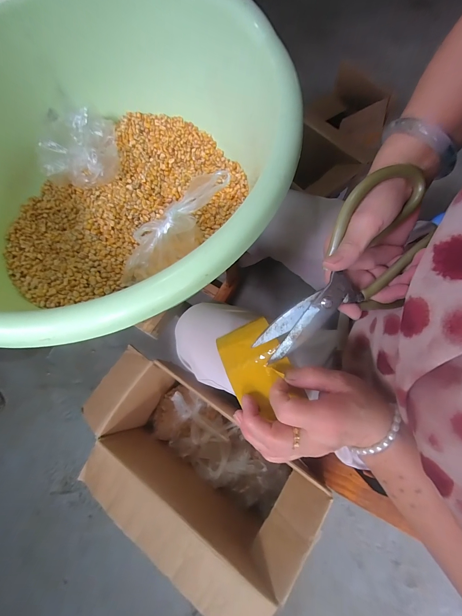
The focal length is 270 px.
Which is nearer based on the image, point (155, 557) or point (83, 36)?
point (155, 557)

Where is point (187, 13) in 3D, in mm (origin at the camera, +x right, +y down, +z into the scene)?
(-68, -461, 416)

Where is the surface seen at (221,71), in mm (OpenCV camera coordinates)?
(-17, -409, 461)

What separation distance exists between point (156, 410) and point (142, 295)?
1.665 feet

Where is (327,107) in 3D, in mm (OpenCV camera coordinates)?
(344, -712, 947)

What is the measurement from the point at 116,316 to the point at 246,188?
1.168 feet

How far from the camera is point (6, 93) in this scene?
0.554m

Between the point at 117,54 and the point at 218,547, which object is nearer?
the point at 218,547

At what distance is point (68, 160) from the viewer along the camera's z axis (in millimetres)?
514

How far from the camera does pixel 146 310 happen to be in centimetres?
25.7

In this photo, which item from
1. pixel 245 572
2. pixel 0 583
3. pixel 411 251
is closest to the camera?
pixel 411 251

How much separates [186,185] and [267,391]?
43.4cm

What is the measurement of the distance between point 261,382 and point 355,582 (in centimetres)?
77.0

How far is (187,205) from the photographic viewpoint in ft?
1.244

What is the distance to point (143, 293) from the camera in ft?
0.842

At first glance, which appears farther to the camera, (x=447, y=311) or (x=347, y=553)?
(x=347, y=553)

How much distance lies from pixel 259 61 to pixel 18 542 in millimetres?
1136

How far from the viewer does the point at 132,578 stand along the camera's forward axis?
0.667m

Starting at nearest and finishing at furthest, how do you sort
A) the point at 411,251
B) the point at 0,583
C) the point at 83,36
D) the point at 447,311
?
1. the point at 447,311
2. the point at 411,251
3. the point at 83,36
4. the point at 0,583

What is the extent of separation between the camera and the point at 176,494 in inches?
18.52

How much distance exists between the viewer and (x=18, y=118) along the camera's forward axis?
59.6 centimetres

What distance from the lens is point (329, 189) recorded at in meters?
0.662

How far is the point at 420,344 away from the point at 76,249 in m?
0.499
